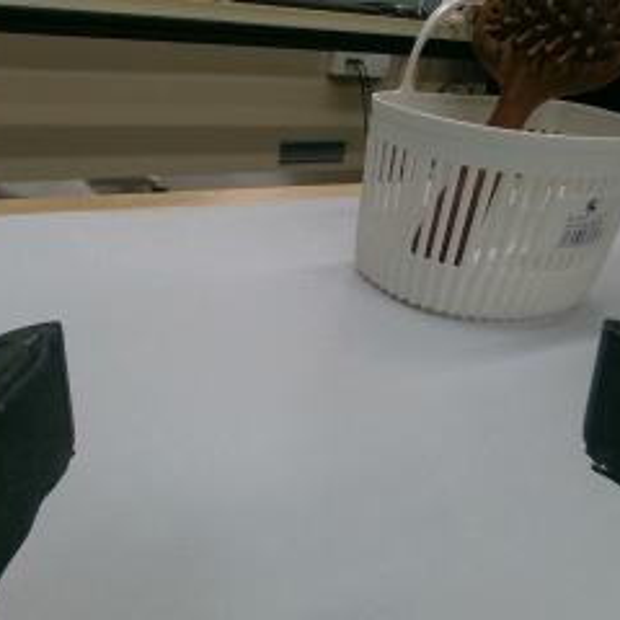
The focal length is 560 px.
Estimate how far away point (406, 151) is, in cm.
28.0
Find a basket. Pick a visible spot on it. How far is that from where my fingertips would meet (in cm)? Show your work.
Where the fingertips would meet: pixel (314, 347), depth: about 11.4 cm
Basket: pixel (497, 202), depth: about 26.6 cm
Ahead = object depth - fingertip depth = 26.6 - 11.4 = 15.2 cm
Right of the fingertips: about 10.0 cm
Down from the fingertips: about -5.9 cm
Distance = sqrt(ahead^2 + right^2 + down^2) = sqrt(15.2^2 + 10.0^2 + (-5.9)^2) = 19.1 cm
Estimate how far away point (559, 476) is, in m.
0.20
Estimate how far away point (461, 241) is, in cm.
28.1
